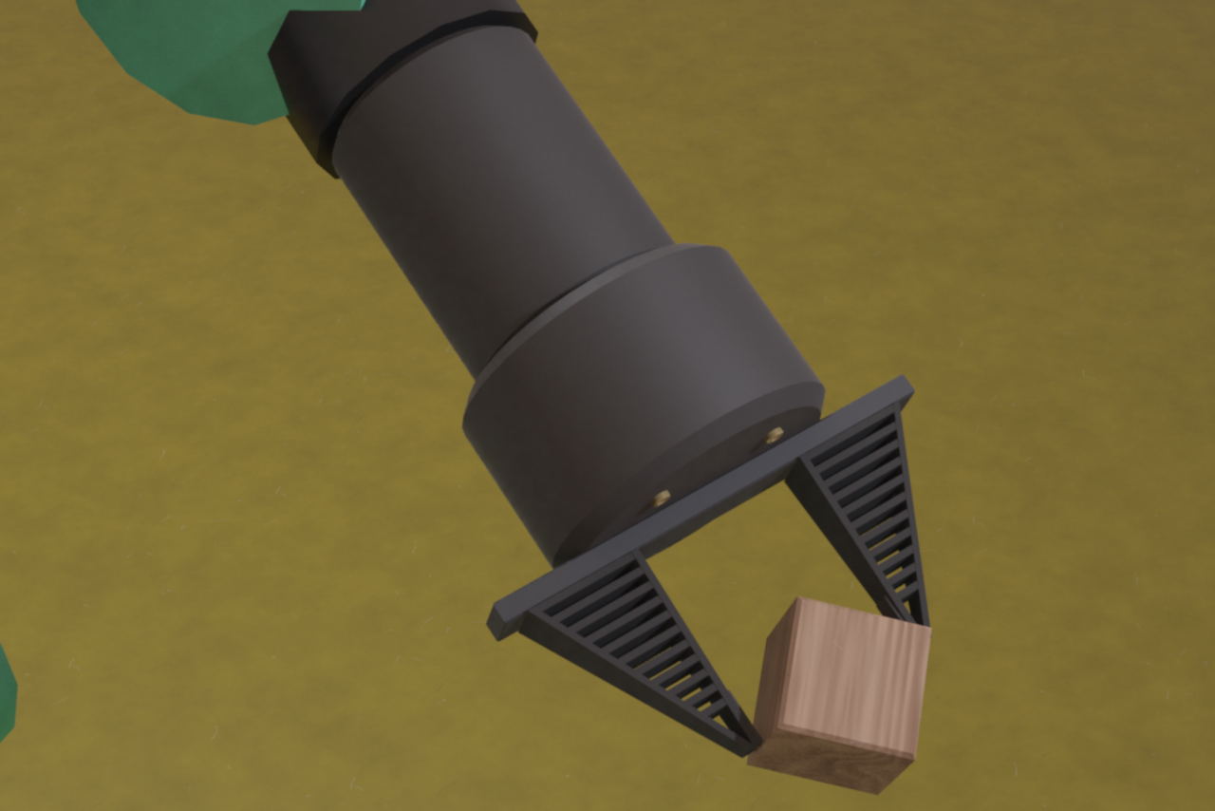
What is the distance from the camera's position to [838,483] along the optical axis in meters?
0.58

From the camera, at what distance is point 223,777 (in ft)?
7.65

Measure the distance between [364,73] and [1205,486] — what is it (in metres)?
2.33

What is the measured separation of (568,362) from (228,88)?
13.2 cm

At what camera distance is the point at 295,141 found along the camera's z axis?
3495mm

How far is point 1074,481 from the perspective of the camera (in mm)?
2772

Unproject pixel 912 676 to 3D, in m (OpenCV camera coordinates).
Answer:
(0.072, 0.064, 0.549)

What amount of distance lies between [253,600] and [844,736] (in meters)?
2.08

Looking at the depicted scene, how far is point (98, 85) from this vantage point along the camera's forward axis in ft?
11.97

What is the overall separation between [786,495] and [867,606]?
0.22m

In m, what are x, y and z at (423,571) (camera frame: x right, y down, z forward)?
(-0.208, 0.187, 2.616)

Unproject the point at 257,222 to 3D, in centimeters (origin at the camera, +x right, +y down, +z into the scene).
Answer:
(-49.7, -25.9, 328.6)

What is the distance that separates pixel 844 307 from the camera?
3.11m

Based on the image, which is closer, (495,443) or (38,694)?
(495,443)

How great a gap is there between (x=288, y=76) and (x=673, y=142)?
293.0 centimetres

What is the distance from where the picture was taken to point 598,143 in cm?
58.9

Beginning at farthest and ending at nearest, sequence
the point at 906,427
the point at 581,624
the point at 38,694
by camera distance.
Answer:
the point at 906,427 → the point at 38,694 → the point at 581,624

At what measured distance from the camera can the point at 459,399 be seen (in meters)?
2.91

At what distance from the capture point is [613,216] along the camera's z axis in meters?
0.57

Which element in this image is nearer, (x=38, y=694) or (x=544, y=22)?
(x=38, y=694)

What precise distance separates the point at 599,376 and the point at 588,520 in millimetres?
34

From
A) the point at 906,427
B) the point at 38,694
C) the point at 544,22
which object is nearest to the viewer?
the point at 38,694
